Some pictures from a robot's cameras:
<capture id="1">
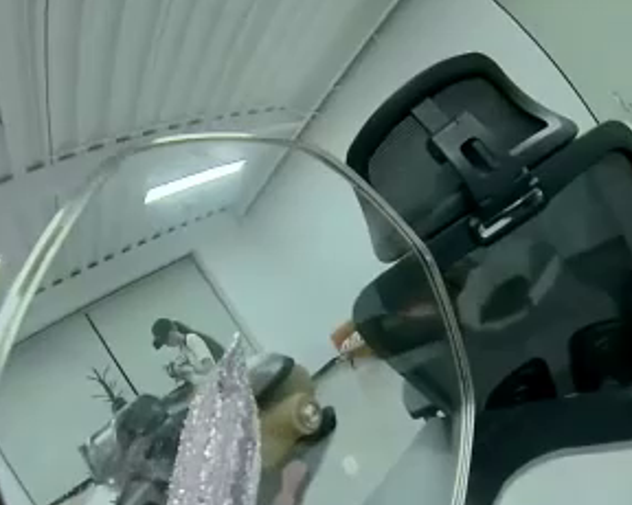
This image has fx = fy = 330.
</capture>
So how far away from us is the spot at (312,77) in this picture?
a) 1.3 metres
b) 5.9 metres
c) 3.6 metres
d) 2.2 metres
c
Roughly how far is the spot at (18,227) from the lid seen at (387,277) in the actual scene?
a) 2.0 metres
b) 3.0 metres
b
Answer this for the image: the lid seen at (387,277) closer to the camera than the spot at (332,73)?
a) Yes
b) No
a
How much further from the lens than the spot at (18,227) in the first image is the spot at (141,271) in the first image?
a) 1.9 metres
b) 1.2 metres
a
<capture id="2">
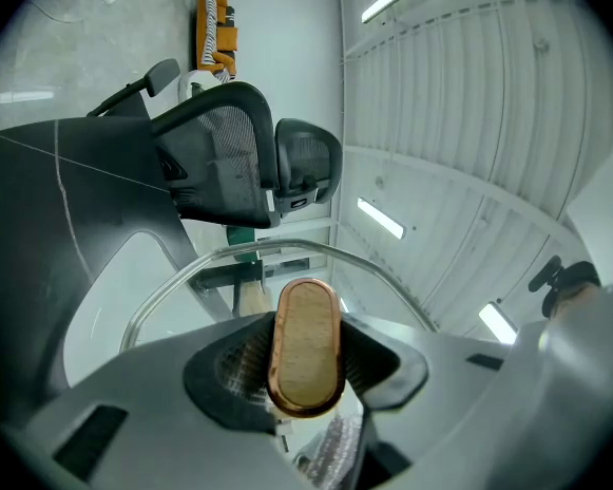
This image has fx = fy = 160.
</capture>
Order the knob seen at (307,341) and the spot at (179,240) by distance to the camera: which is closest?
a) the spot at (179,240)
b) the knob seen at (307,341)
b
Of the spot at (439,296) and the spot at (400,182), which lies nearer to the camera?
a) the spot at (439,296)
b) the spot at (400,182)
a
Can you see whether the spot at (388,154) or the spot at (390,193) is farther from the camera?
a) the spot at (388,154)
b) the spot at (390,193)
b
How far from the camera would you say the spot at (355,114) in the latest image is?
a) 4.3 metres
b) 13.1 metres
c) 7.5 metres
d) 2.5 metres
d
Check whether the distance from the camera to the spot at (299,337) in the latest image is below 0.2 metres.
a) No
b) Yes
b
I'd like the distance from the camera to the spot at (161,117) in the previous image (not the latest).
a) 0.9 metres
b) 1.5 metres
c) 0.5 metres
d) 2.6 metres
d
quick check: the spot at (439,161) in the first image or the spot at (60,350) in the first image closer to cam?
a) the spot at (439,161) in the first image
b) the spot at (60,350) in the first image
a
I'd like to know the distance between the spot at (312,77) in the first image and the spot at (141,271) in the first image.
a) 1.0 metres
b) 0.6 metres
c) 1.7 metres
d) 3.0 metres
d
